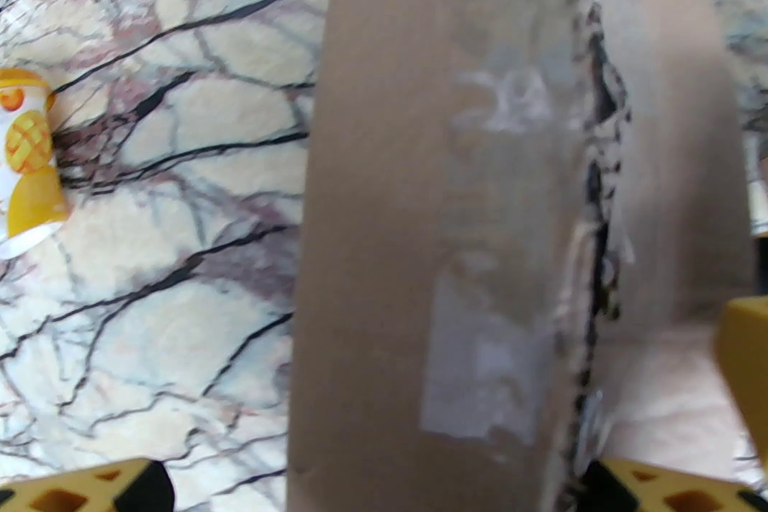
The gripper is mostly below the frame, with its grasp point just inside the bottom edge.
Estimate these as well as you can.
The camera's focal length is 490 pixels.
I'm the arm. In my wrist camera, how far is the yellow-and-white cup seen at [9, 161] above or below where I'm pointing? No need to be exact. Up 33 millimetres
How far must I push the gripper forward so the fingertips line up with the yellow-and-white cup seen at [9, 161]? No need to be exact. 171 millimetres
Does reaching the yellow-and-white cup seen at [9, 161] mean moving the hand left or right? Left
